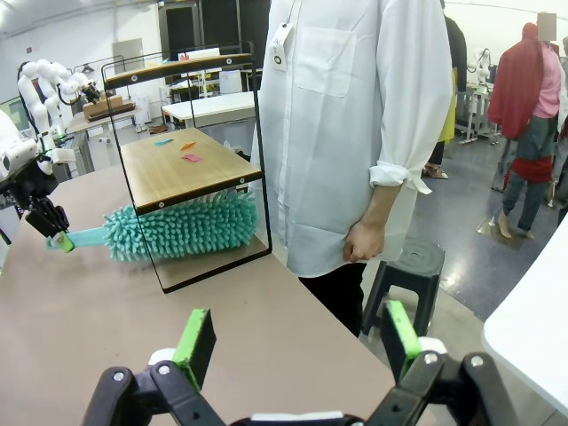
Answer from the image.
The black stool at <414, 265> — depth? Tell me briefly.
117.7 cm or so.
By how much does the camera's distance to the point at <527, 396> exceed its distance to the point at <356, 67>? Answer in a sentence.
My estimate is 33.0 cm.
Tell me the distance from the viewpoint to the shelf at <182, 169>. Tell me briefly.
Depth: 53.4 cm.
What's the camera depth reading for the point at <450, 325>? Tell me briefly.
131.8 cm from the camera.
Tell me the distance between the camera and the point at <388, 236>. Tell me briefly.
About 69.5 cm.
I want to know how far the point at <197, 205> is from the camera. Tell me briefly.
Around 55.9 cm.
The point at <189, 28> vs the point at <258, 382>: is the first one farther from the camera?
yes
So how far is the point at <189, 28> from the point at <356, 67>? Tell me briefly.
roughly 645.3 cm
